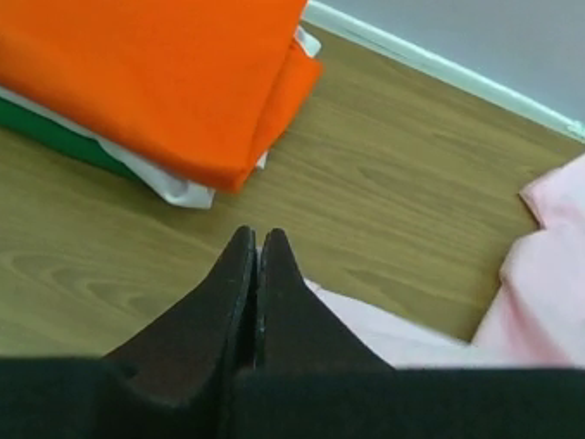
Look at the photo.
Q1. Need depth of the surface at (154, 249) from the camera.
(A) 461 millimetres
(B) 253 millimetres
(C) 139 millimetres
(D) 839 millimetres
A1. A

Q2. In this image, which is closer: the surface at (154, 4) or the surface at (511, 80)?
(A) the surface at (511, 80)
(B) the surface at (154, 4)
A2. B

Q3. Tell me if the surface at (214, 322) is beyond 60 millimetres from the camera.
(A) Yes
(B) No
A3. A

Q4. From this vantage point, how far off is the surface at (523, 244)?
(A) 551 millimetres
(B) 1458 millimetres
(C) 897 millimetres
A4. A

